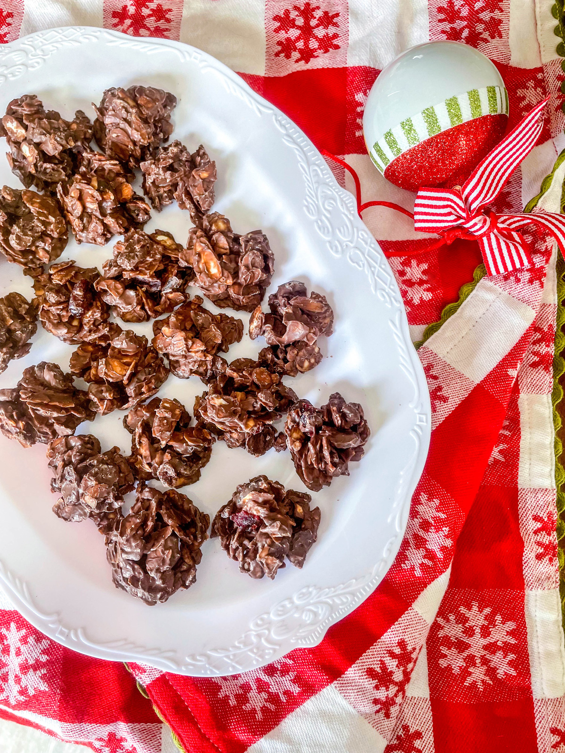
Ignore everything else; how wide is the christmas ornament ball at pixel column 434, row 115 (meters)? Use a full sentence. The christmas ornament ball at pixel column 434, row 115 has a width of 0.079 m.
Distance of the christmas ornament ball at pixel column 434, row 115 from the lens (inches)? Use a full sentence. The christmas ornament ball at pixel column 434, row 115 has a depth from the camera of 14.7 in.
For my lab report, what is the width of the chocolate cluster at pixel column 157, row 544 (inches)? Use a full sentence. The chocolate cluster at pixel column 157, row 544 is approximately 1.9 in in width.
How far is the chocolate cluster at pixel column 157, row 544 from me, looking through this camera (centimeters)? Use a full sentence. The camera is separated from the chocolate cluster at pixel column 157, row 544 by 38.5 cm.
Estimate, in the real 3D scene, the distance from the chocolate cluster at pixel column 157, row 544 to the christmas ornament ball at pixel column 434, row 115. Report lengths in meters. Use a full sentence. distance from the chocolate cluster at pixel column 157, row 544 to the christmas ornament ball at pixel column 434, row 115 is roughly 0.258 m
